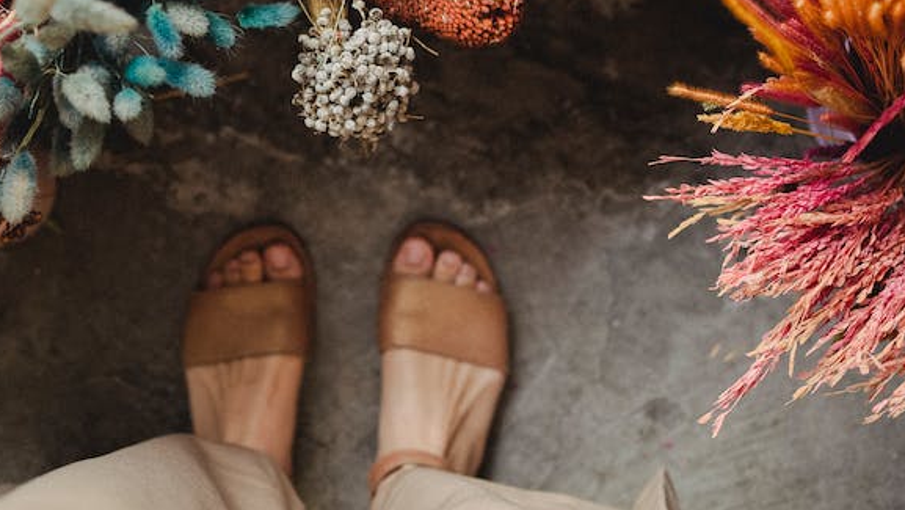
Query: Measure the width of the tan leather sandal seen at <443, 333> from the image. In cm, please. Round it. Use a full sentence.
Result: The real-world width of the tan leather sandal seen at <443, 333> is close to 11 centimetres.
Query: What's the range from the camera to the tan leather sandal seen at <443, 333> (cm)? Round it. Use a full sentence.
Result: The camera's distance to the tan leather sandal seen at <443, 333> comes out to 105 centimetres.
